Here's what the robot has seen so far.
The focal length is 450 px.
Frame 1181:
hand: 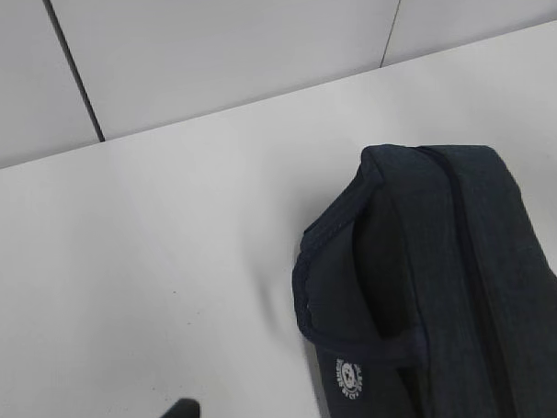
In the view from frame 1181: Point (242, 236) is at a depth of 52.3 cm.
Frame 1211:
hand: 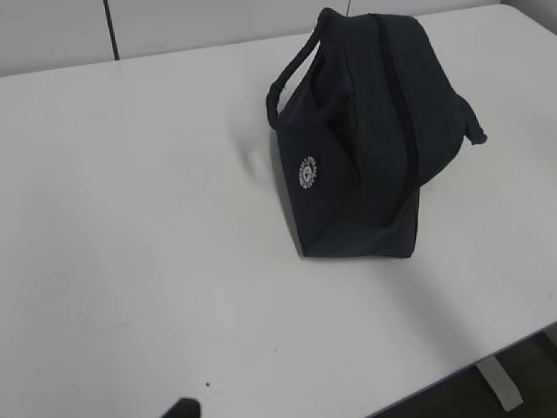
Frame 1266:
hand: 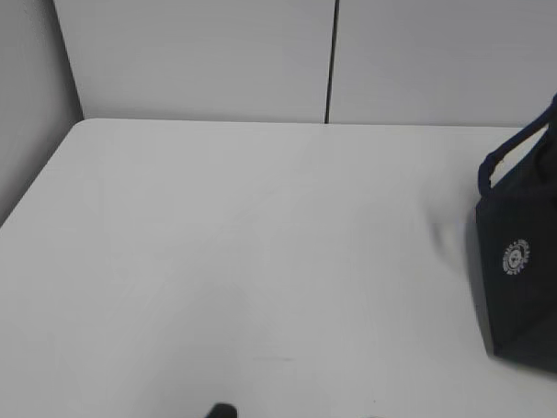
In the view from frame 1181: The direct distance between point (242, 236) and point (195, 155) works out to 12.9 cm.
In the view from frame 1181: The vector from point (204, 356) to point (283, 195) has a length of 20.5 cm.
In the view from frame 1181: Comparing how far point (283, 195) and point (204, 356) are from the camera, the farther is point (283, 195).
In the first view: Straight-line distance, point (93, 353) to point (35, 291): 9.5 cm.
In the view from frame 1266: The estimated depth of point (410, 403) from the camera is 34.2 cm.
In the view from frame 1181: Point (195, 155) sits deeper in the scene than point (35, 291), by 9.5 cm.
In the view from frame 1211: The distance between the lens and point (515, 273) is 46.1 cm.
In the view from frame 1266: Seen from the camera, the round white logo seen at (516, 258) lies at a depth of 36.9 cm.
